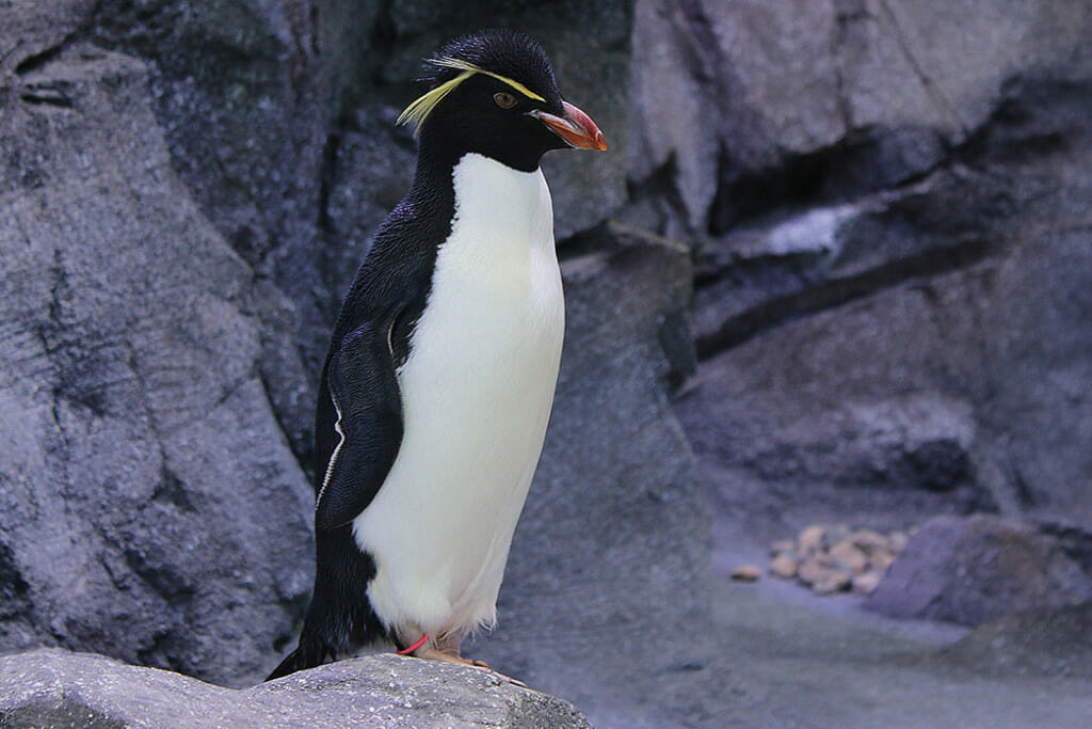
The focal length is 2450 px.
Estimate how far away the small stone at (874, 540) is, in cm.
766.4
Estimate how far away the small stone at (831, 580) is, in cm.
714.1
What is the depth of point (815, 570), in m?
7.297
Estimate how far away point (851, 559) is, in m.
7.451
